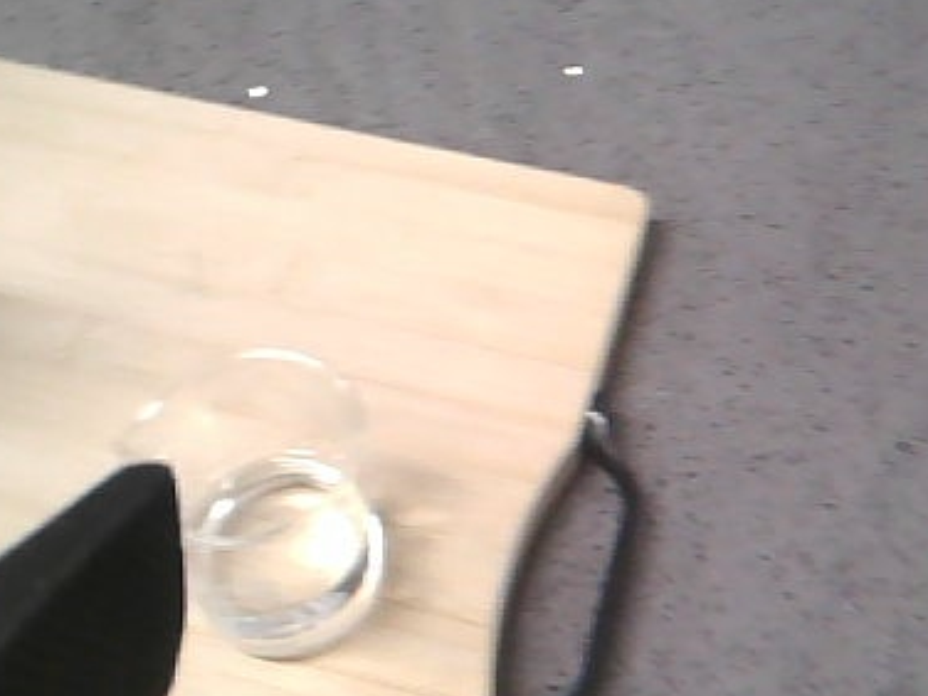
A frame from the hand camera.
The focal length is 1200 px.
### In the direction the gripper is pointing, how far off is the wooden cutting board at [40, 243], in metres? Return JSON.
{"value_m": 0.251}

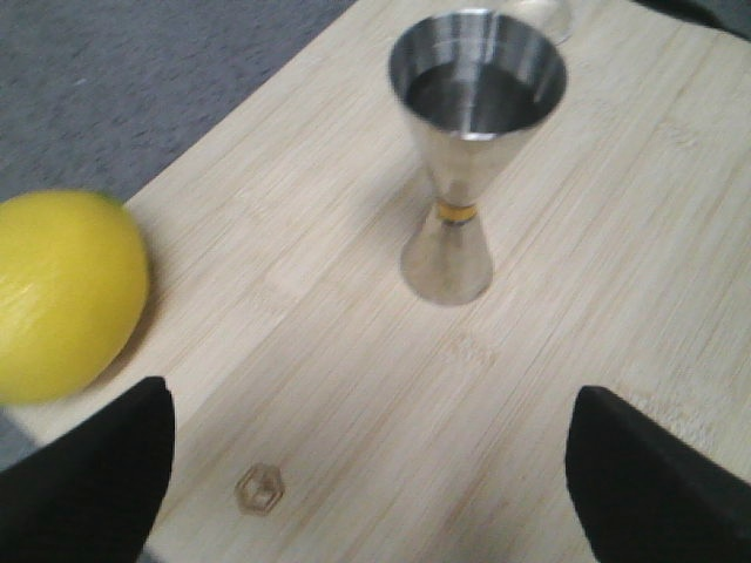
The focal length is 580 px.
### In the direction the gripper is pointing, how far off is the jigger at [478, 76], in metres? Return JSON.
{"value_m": 0.078}

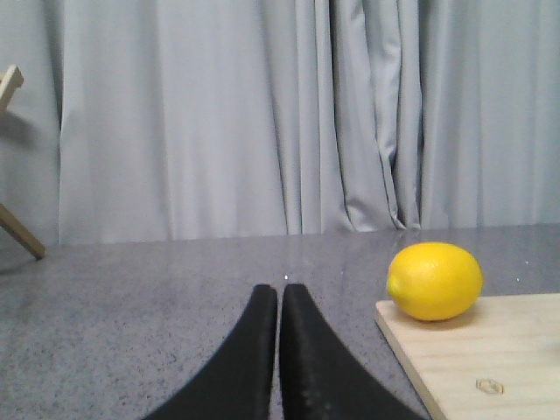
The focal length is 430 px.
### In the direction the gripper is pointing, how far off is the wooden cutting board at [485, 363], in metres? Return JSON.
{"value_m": 0.147}

